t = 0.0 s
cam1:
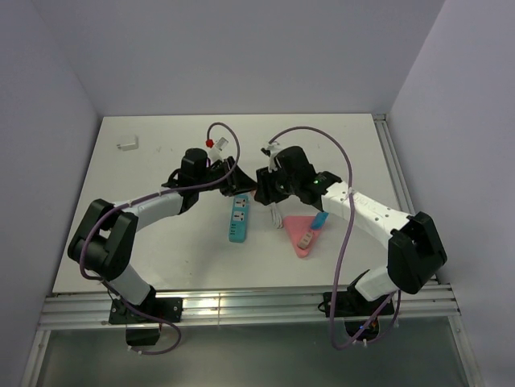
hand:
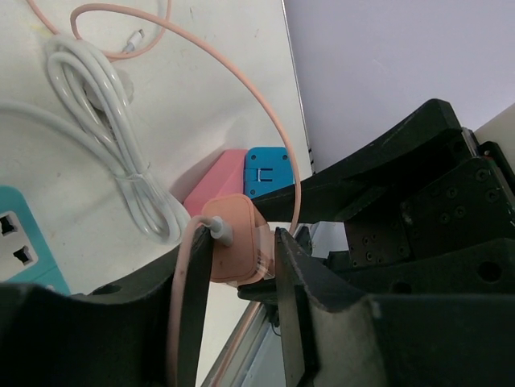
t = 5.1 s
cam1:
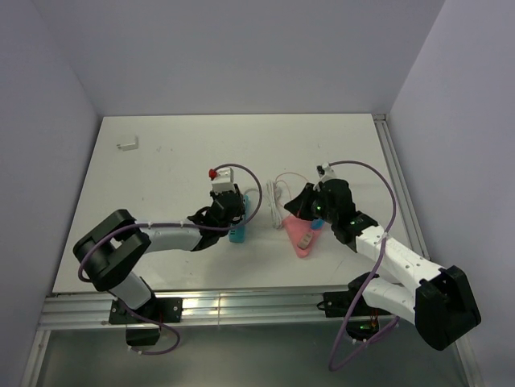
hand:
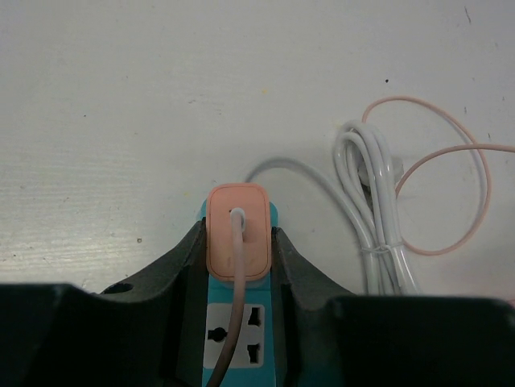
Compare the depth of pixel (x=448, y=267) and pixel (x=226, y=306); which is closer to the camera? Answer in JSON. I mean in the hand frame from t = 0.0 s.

{"value": "pixel (x=448, y=267)"}

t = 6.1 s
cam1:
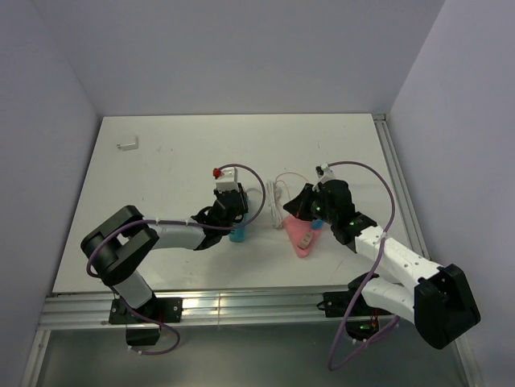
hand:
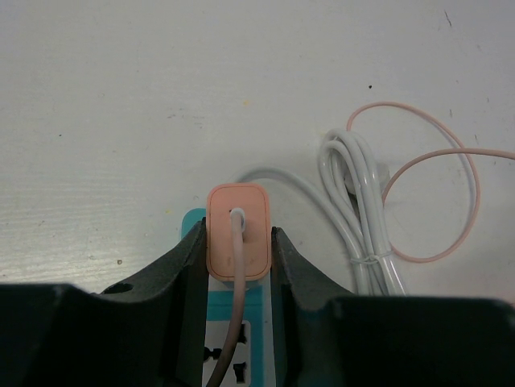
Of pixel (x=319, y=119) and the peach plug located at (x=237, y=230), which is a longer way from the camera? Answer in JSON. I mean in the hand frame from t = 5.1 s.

{"value": "pixel (x=319, y=119)"}

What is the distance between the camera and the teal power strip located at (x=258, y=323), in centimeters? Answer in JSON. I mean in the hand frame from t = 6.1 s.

{"value_cm": 17.7}

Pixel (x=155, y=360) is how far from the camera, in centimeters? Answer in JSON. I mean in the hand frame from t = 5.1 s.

{"value_cm": 6.2}

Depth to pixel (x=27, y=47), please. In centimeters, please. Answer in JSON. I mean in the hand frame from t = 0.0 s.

{"value_cm": 19.9}

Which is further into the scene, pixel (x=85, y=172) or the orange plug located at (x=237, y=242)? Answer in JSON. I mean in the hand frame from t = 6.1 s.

{"value": "pixel (x=85, y=172)"}

